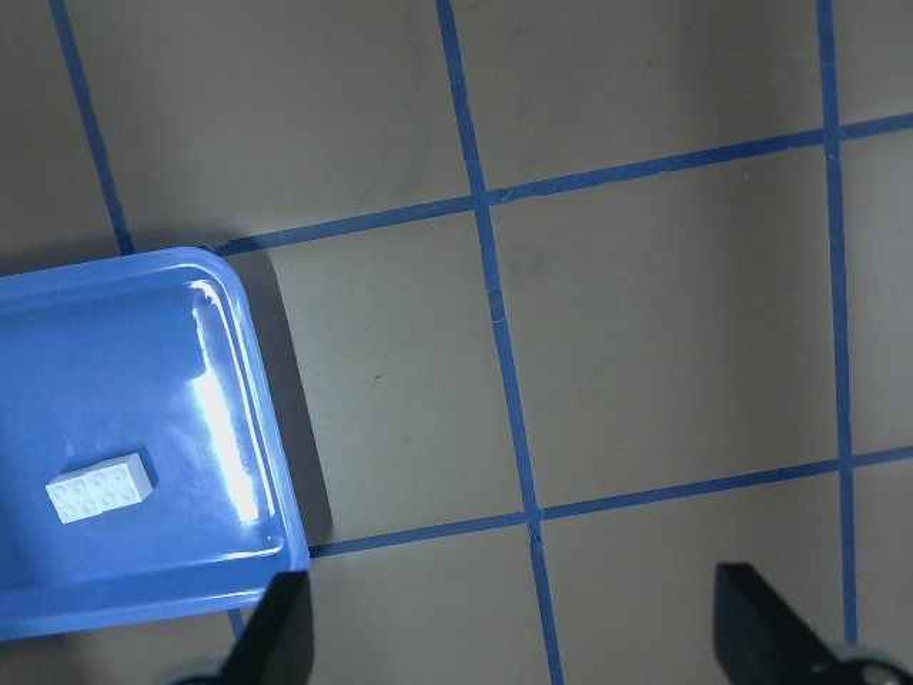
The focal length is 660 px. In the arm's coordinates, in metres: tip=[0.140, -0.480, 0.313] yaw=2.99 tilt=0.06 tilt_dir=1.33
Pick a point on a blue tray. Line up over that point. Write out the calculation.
Blue tray: pixel (131, 356)
Where the gripper would land: (479, 345)
Offset right in the image ≈ -0.249 m
Offset up in the image ≈ -0.001 m
Image right, in the arm's axes = (cos(yaw), sin(yaw)) = (cos(2.99), sin(2.99)) = (-0.989, 0.151)
Image up, in the arm's axes = (-sin(yaw), cos(yaw)) = (-0.151, -0.989)
Move = offset right * image right + offset up * image up = -0.249 * (-0.989, 0.151) + (-0.001) * (-0.151, -0.989) = (0.246, -0.037) m
Goal = tip + move = (0.140, -0.480) + (0.246, -0.037) = (0.386, -0.517) m
Distance to move = sqrt(0.246^2 + (-0.037)^2) = 0.249 m
Lined up to begin with (within 0.02 m)? 0.249 >= 0.02, so no
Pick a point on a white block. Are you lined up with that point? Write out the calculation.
White block: pixel (116, 484)
Where the gripper would land: (479, 345)
Offset right in the image ≈ -0.264 m
Offset up in the image ≈ -0.092 m
Image right, in the arm's axes = (cos(yaw), sin(yaw)) = (cos(2.99), sin(2.99)) = (-0.989, 0.151)
Image up, in the arm's axes = (-sin(yaw), cos(yaw)) = (-0.151, -0.989)
Move = offset right * image right + offset up * image up = -0.264 * (-0.989, 0.151) + (-0.092) * (-0.151, -0.989) = (0.275, 0.051) m
Goal = tip + move = (0.140, -0.480) + (0.275, 0.051) = (0.415, -0.429) m
Distance to move = sqrt(0.275^2 + 0.051^2) = 0.280 m
Lined up (within 0.02 m)? 0.280 >= 0.02, so no
